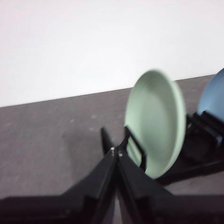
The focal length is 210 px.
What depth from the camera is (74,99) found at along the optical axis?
780mm

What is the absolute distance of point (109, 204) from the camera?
0.328ft

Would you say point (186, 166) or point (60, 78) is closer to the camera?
point (186, 166)

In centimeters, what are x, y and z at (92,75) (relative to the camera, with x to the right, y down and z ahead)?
(-7.4, -13.8, 79.7)

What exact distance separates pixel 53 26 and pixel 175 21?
1.443 ft

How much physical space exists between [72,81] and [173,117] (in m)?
0.516

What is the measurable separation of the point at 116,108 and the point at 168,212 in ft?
2.085

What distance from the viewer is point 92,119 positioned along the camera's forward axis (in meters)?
0.634

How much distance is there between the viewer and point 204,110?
472 mm

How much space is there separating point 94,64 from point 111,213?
714 millimetres

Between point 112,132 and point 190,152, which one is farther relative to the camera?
point 112,132

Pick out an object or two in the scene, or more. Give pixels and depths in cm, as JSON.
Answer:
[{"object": "green plate", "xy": [156, 122], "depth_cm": 40.5}]

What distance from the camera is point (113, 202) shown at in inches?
4.36

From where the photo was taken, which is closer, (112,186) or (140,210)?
(140,210)

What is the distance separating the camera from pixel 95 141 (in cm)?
53.0

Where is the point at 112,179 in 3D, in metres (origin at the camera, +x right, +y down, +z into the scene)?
(0.000, 0.033, 0.105)

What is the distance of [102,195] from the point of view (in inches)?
3.18

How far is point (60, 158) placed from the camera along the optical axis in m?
0.479
